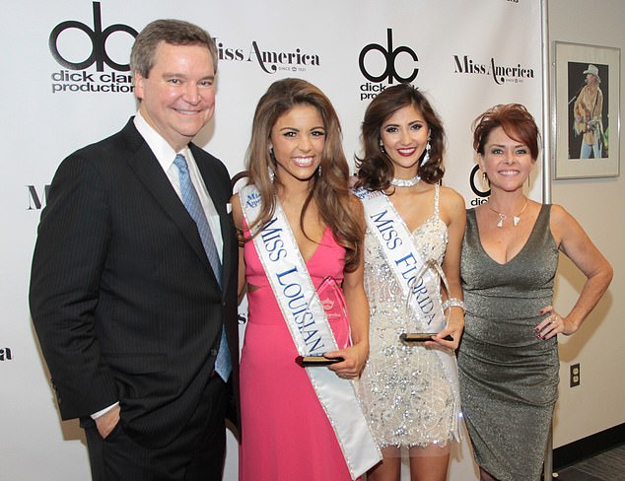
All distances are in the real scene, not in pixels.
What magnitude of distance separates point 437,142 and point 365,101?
1.59ft

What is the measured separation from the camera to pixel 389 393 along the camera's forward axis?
201 centimetres

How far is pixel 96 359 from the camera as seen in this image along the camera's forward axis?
1444mm

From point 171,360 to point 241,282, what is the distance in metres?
0.50

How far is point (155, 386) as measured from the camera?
1532 millimetres

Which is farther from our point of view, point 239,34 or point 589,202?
point 589,202

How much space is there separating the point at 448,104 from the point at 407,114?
30.6 inches

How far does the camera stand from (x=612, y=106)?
339cm

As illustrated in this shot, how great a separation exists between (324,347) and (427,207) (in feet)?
1.90

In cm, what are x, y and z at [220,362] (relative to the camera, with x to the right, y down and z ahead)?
(-25, 33, 173)

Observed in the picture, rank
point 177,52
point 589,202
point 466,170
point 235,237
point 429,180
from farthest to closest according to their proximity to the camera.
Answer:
point 589,202 > point 466,170 > point 429,180 > point 235,237 > point 177,52

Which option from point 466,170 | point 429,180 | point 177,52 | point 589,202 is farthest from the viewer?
point 589,202

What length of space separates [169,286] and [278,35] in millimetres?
1173

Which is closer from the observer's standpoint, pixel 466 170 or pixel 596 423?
pixel 466 170

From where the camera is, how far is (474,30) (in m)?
2.77

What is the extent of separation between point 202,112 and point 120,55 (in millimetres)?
647

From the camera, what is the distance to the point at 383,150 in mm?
2135

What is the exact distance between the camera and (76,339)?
4.67 ft

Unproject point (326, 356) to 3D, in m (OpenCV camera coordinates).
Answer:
(0.04, 0.33, 1.80)

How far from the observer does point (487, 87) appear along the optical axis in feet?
9.22

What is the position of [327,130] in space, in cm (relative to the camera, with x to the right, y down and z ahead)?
(5, -33, 189)

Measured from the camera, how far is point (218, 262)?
5.51 ft

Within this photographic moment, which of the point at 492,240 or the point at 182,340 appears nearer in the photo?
the point at 182,340
